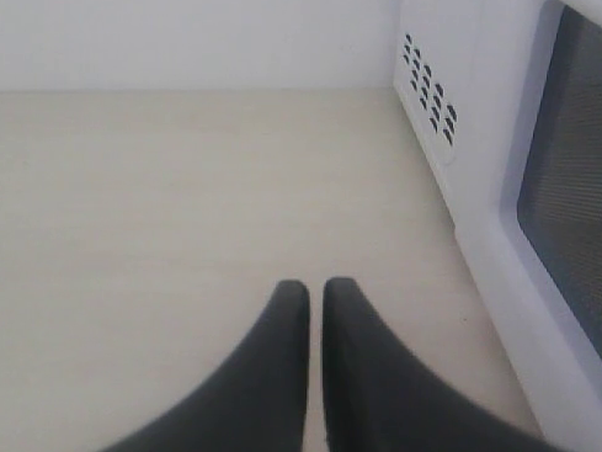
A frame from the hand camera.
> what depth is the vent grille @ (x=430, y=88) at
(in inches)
Around 19.1 in.
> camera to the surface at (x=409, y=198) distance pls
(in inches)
Around 19.3 in.
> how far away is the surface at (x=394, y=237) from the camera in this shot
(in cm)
Around 45.0 cm.
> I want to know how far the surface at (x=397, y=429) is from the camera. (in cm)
Around 6.7 cm.
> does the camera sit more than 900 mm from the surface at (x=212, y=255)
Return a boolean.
False
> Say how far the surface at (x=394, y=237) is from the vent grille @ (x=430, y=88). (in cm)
Around 13.0 cm.
